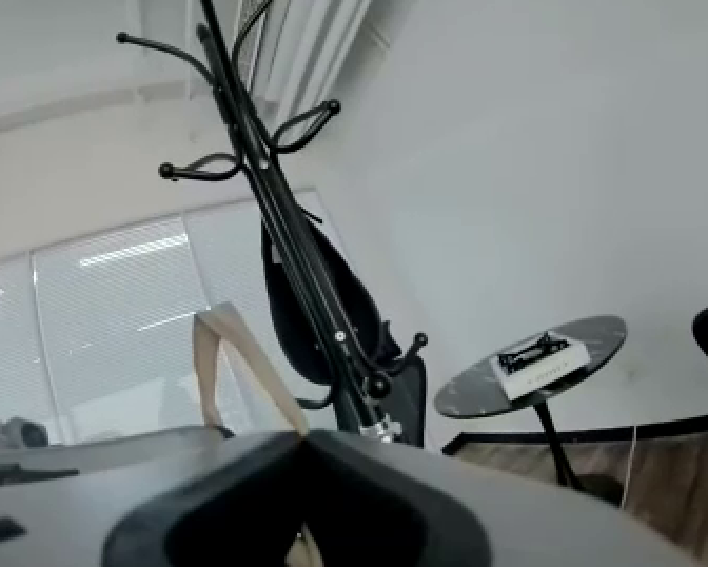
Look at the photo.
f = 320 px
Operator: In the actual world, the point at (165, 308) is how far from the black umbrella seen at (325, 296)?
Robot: ~1.74 m
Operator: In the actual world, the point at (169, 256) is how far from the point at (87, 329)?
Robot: ~0.69 m
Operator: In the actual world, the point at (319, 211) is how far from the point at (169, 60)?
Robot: ~1.70 m
